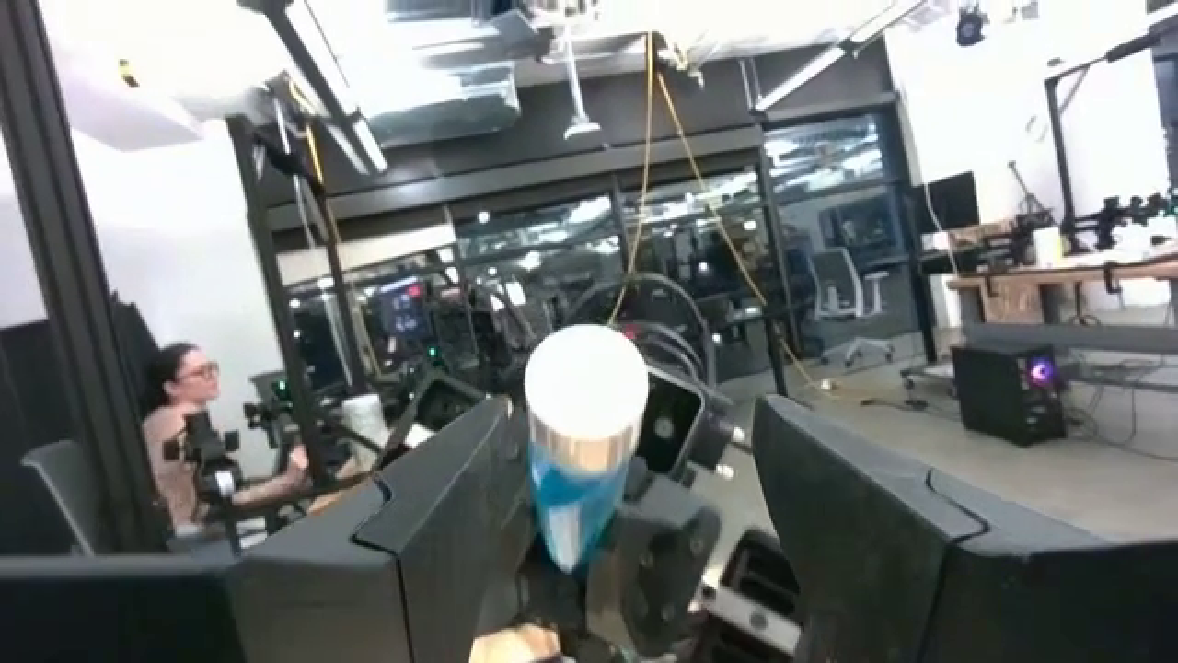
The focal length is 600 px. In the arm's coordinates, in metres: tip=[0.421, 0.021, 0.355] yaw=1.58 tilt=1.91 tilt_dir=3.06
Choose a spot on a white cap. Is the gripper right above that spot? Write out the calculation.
White cap: pixel (586, 383)
Spot straight below the gripper: (643, 428)
Gap right in the image ~ -0.009 m
Gap up in the image ~ -0.001 m
Image right, in the arm's axes = (cos(yaw), sin(yaw)) = (cos(1.58), sin(1.58)) = (-0.009, 1.000)
Image up, in the arm's axes = (-sin(yaw), cos(yaw)) = (-1.000, -0.009)
Move = gap right * image right + gap up * image up = -0.009 * (-0.009, 1.000) + (-0.001) * (-1.000, -0.009) = (0.001, -0.009) m
Target = tip + move = (0.421, 0.021) + (0.001, -0.009) = (0.422, 0.012) m
Distance to move = sqrt(0.001**2 + (-0.009)**2) = 0.009 m
Lined up (within 0.02 m)? 0.009 < 0.02, so yes
